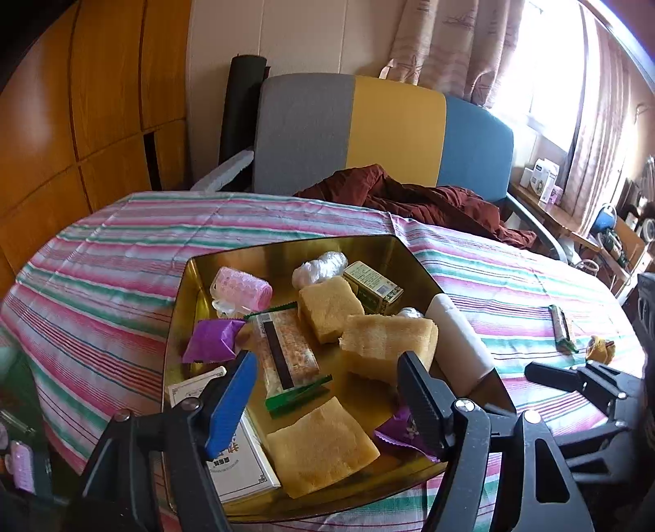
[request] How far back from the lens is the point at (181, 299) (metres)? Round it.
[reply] 0.23 m
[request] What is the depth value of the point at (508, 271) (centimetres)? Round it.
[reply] 40 cm
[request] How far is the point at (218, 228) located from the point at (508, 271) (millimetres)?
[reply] 560 mm
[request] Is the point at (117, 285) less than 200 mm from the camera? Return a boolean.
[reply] false
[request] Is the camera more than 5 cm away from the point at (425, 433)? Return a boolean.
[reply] true
